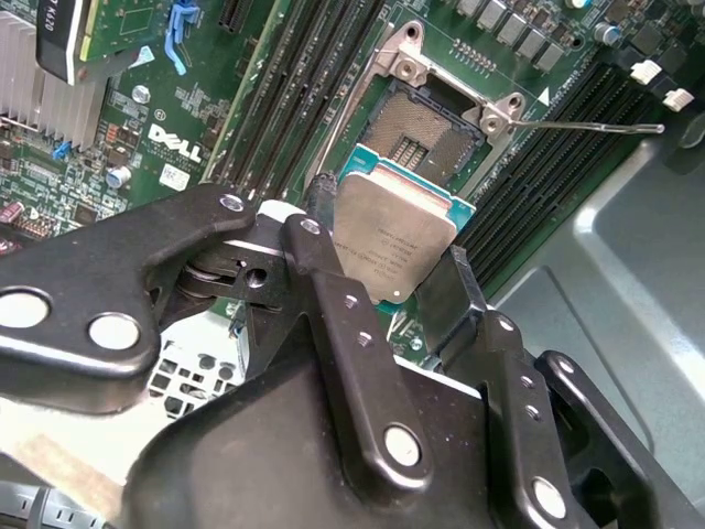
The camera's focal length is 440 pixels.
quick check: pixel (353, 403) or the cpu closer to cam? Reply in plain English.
The closer one is pixel (353, 403).
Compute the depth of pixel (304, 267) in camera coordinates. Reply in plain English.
9.4 cm from the camera.
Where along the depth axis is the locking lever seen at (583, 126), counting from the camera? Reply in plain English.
The depth is 19.3 cm.
